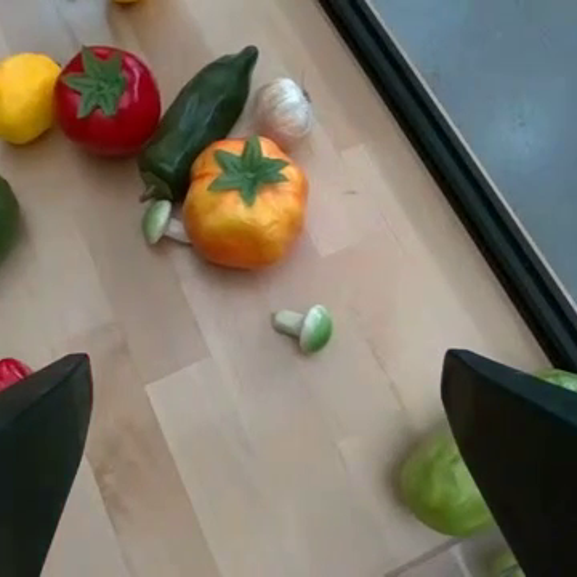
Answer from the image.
In the wrist camera view, aligning the jaws with the garlic bulb takes a move of 3.4cm to the right and 4.2cm up.
The TCP must translate sideways to align with the cucumber, by 2.0cm to the left.
For alignment with the yellow lemon at (16,93), the direction of travel is left.
The planar move that aligns the end effector with the tomato at (106,93) is 8.0cm to the left and 5.5cm up.
Projected onto the approach axis, the distance from the fingertips to the orange pepper at (244,209) comes to 20.0cm.
The distance from the camera to the cucumber is 35.3cm.
In end-effector coordinates, the vertical delta from the gripper's pointing axis to the yellow lemon at (16,93) is 5.5cm up.
